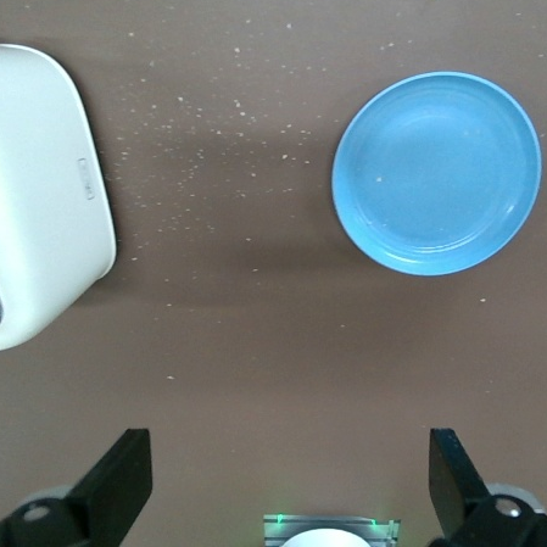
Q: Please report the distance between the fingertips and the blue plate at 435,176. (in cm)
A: Looks like 35.9 cm.
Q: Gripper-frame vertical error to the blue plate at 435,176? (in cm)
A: It's 11.8 cm up.
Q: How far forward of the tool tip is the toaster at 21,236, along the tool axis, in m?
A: 0.181 m more.
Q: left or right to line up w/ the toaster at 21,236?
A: That's left.
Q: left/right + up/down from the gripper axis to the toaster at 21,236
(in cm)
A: Move 20.8 cm left and 6.3 cm up.
